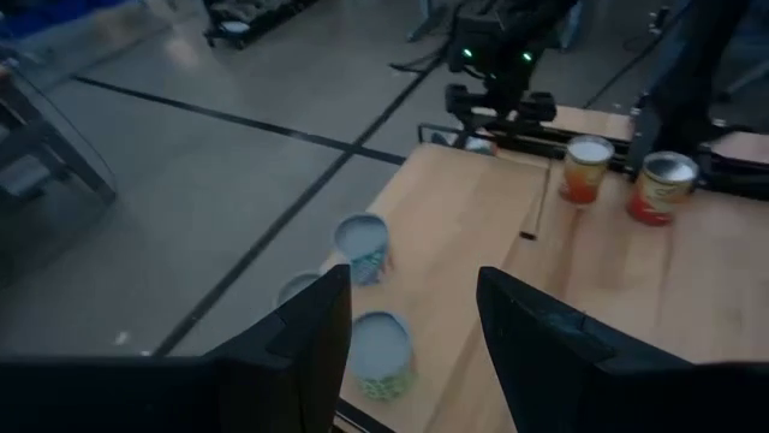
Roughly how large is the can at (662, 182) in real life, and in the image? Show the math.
Actual span ≈ 11.4 cm
Edges: (643, 222), (677, 154)
Apparent span = sqrt((677 - 643)^2 + (222 - 154)^2) = 76 px
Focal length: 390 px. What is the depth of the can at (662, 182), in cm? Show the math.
Depth = focal length * actual span / apparent span = 390 * 11.4 / 76 = 58.5 cm
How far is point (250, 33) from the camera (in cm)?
391.0
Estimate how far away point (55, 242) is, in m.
2.19
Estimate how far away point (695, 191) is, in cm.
66.6
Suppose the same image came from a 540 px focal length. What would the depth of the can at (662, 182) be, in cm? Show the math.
Depth = focal length * actual span / apparent span = 540 * 11.4 / 76 = 81.0 cm
